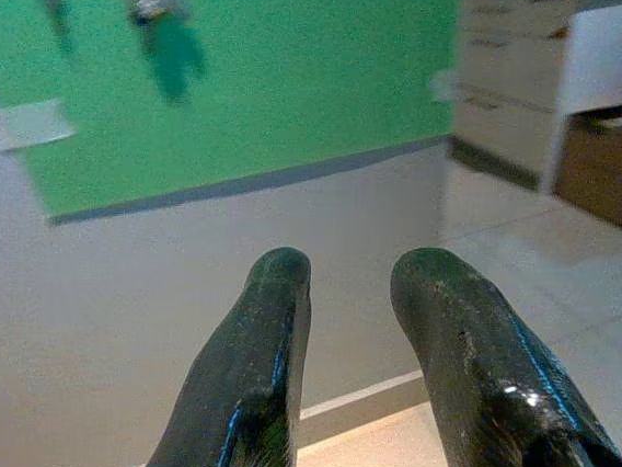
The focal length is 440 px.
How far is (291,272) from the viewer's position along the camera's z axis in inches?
3.34

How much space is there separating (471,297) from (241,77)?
1.744 feet

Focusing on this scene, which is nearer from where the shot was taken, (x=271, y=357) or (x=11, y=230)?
(x=271, y=357)

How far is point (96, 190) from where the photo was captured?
0.571m

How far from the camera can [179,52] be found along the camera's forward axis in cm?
51.6

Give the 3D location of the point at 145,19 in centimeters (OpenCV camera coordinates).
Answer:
(-18.3, -23.6, 48.9)

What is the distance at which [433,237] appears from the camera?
77.1 centimetres

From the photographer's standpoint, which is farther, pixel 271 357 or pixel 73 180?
pixel 73 180

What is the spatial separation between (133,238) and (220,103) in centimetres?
22.5

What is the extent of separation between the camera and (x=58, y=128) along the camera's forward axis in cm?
52.3

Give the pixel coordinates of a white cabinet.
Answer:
(544, 49)

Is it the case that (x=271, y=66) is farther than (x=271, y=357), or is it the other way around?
(x=271, y=66)

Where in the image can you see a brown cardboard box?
(620, 170)

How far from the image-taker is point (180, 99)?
54.2 cm

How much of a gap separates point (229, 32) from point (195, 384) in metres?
0.533

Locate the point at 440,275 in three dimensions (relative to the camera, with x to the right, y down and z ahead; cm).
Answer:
(2.3, 0.8, 7.9)

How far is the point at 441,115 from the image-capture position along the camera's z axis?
2.152ft

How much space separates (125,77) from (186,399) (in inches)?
21.10

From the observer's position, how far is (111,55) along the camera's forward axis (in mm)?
500
